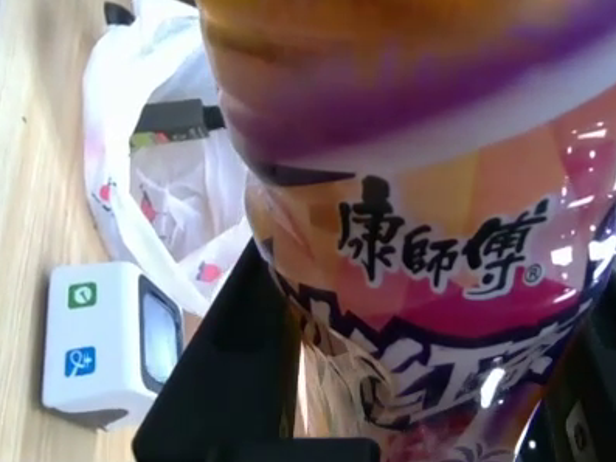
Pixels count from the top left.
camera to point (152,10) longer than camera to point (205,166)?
No

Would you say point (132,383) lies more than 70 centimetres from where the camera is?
No

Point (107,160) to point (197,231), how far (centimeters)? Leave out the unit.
26.8

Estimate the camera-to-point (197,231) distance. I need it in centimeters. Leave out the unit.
69.0

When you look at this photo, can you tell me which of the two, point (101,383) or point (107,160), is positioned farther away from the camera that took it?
point (107,160)

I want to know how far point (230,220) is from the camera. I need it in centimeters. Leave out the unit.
68.3

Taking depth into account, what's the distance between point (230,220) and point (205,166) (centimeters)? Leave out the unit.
8.4

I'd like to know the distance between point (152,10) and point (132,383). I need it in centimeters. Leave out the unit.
30.0

